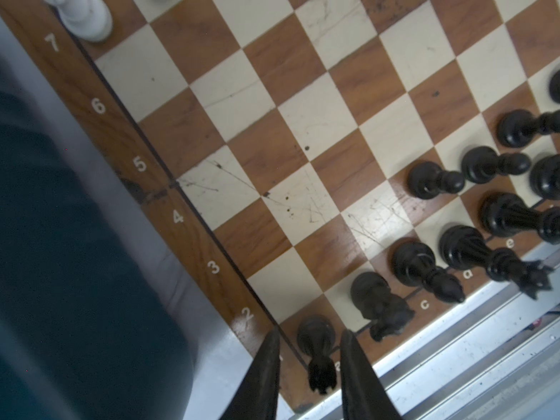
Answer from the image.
Q1. Work out how far the gripper fingertips are from the black rook seen at (316, 350). I need it in millimeters.
A1. 6

Q2. How far sideways, vertically and forward or back is the teal tray seen at (45, 259) from the tool tip, in millimeters? Positive means right and up and forward.
A2. (-77, 43, -4)

